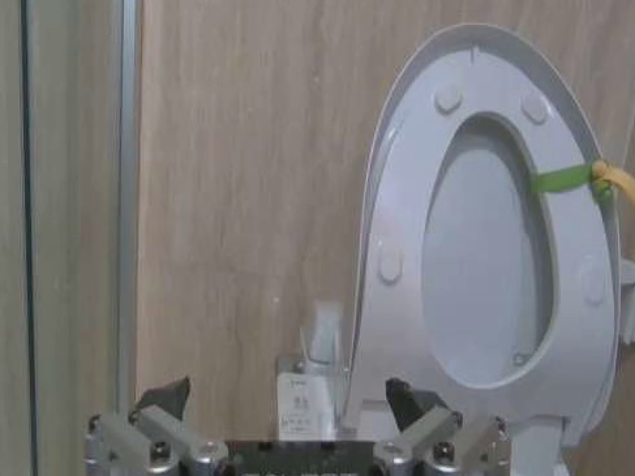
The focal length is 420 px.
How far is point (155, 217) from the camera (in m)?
0.909
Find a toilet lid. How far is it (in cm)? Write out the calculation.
Pixel: (487, 299)
Edge pixels: (361, 220), (617, 241)
Span in pixels = sqrt((617 - 361)^2 + (241 - 220)^2) = 257 px
Actual span ≈ 37.1 cm
Depth = focal length * actual span / span in pixels = 420 * 37.1 / 257 = 60.6 cm
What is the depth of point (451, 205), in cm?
64.7
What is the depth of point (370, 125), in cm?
88.9
